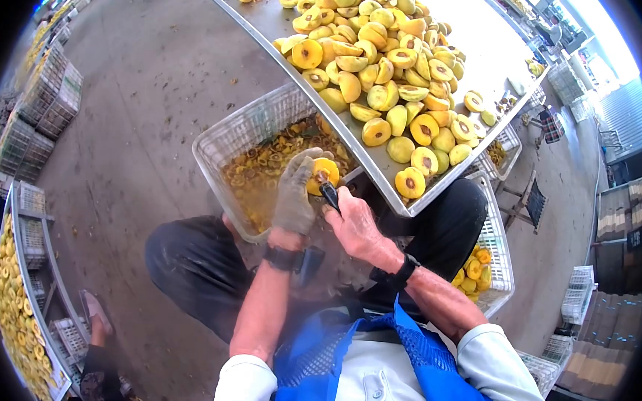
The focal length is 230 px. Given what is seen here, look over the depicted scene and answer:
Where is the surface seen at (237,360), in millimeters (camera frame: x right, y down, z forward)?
(-130, 248, 270)

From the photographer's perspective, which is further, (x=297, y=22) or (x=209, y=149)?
(x=209, y=149)

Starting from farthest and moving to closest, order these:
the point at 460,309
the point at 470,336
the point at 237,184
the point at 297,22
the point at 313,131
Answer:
1. the point at 313,131
2. the point at 237,184
3. the point at 297,22
4. the point at 460,309
5. the point at 470,336

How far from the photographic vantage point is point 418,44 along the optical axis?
16.66 inches

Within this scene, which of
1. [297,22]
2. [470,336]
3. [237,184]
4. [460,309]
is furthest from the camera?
[237,184]

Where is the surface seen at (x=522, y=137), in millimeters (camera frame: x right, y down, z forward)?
(1476, -486, 1110)

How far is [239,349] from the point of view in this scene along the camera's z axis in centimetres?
28.9

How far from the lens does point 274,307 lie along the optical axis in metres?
0.34

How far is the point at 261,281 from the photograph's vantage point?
1.123ft

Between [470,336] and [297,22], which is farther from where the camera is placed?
[297,22]

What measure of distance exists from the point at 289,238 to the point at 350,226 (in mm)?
101

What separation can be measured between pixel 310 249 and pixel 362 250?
3.38 inches

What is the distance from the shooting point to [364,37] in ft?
1.43

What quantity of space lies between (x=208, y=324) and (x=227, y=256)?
0.467 ft

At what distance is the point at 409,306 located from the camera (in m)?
0.40

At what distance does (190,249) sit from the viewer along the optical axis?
0.32 m

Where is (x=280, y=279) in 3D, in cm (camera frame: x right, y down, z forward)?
(-6.7, 13.0, 35.2)

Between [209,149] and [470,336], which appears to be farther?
[209,149]

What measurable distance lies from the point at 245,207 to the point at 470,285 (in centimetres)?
91.4

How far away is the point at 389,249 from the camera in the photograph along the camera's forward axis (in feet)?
1.14

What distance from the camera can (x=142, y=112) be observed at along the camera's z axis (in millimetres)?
838

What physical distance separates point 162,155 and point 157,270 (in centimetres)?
74.3

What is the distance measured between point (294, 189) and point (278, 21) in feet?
1.95
